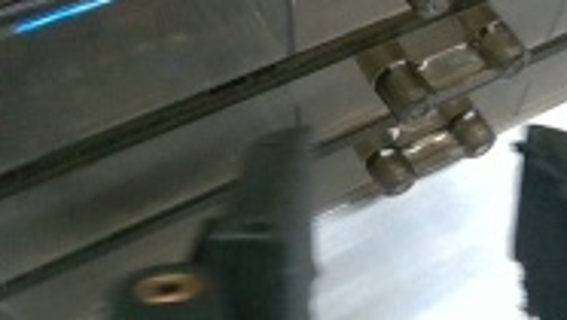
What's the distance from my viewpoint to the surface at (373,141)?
Estimated at 16.4 cm.

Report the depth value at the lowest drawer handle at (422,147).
17.2 cm, roughly.

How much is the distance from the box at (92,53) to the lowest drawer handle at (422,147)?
Around 9.6 cm.

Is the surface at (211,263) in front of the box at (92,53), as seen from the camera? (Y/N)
Y

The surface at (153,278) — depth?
7.5 cm from the camera.

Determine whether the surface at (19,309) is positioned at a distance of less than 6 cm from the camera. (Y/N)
N

